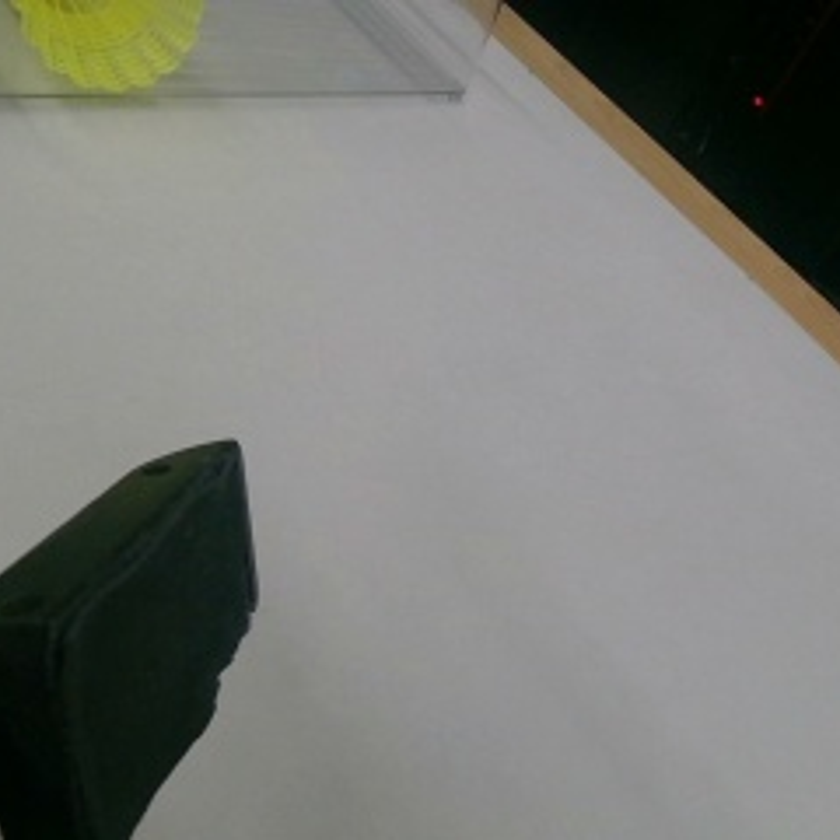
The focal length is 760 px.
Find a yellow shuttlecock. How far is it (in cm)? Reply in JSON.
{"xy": [110, 36], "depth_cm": 27.1}
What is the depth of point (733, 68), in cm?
167.7
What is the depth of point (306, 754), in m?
0.17
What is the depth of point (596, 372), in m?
0.31
